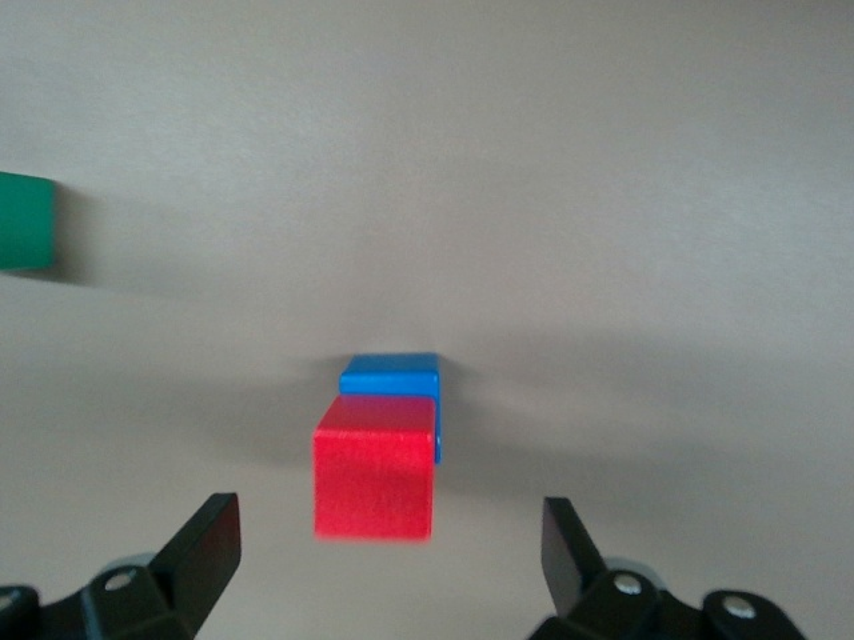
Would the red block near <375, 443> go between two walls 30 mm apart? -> no
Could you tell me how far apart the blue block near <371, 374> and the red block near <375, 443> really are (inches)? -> Somewhere around 2.3 in.
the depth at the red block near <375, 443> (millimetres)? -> Around 205 mm.
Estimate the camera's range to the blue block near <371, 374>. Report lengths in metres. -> Looks like 0.259 m.
